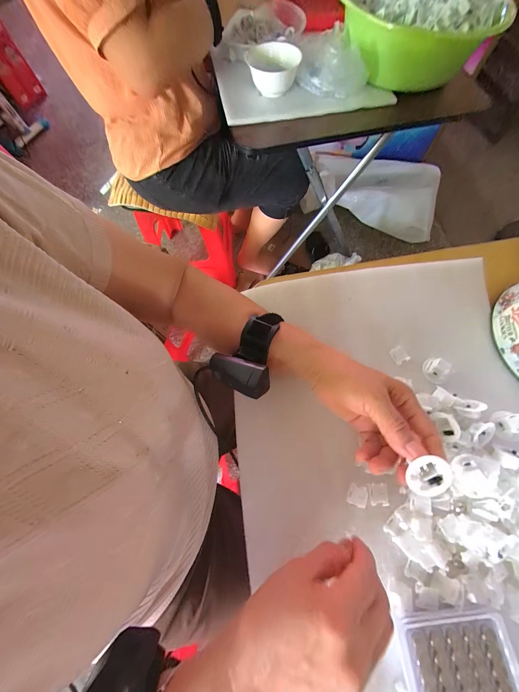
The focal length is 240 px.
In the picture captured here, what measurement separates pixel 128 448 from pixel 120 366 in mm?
67

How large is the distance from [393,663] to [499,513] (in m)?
0.173

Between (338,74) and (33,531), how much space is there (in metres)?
0.805

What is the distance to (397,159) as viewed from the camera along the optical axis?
44.95 inches

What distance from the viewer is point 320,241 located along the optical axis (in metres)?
1.263

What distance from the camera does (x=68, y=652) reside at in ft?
0.464

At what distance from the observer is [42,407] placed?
0.152m

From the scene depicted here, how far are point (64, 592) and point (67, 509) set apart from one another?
42 millimetres

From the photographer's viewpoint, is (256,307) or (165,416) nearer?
(165,416)

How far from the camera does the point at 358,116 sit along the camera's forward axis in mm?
546

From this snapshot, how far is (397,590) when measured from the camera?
0.234 meters

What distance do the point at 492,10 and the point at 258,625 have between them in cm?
99.5

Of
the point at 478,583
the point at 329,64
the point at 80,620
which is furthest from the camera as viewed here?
the point at 329,64

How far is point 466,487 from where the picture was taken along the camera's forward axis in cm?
26.0

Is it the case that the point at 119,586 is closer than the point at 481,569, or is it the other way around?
the point at 119,586

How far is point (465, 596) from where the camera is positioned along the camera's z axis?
22.8cm

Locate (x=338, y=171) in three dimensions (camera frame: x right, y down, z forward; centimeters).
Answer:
(38.6, -85.7, 117.5)

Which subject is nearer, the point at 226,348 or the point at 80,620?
the point at 80,620

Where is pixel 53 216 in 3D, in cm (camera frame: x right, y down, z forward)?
(-16.0, -10.1, 18.7)

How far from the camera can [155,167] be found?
0.616 meters

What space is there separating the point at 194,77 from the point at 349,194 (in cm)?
72.7

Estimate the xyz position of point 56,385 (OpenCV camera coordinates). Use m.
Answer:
(-0.138, 0.027, 0.163)

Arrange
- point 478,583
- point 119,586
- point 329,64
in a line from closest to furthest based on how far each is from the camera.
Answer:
point 119,586 < point 478,583 < point 329,64
